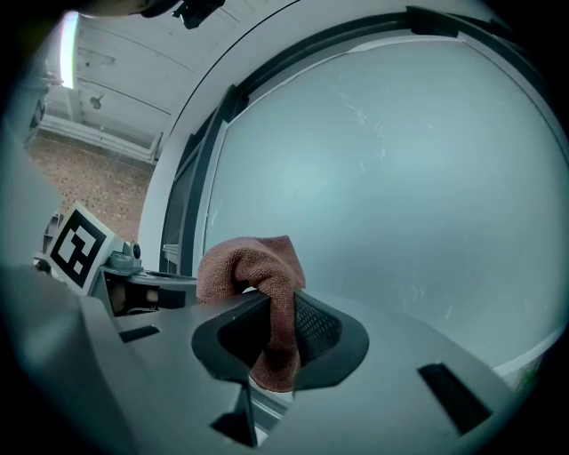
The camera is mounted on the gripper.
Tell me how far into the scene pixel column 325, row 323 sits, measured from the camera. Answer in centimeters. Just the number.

6.6

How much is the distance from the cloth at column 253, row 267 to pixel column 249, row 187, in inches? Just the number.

17.4

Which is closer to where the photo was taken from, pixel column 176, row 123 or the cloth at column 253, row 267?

cloth at column 253, row 267

